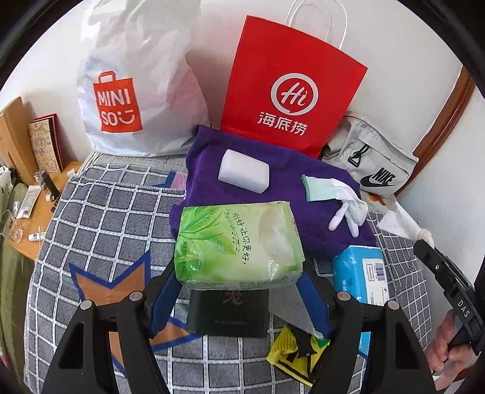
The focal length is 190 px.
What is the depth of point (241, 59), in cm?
22.3
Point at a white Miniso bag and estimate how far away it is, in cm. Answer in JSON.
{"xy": [142, 104], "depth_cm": 19.7}
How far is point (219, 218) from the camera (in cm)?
11.6
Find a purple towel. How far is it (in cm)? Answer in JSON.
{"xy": [288, 164], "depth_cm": 36.8}
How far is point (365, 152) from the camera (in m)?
0.355
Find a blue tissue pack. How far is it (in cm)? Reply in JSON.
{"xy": [359, 272], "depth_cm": 22.0}
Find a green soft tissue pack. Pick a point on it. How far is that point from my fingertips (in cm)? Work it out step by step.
Where the fingertips would meet: at (239, 259), depth ≈ 13.1 cm
Green soft tissue pack: at (238, 246), depth ≈ 10.6 cm
Forward = object depth - fingertip depth = 10.6 - 13.1 = -2.5 cm
Right of the fingertips ≈ 0.0 cm
Down from the fingertips ≈ -1.4 cm
Straight-line distance = √(forward² + right² + down²) = √((-2.5)² + 0.0² + (-1.4)²) = 2.9 cm
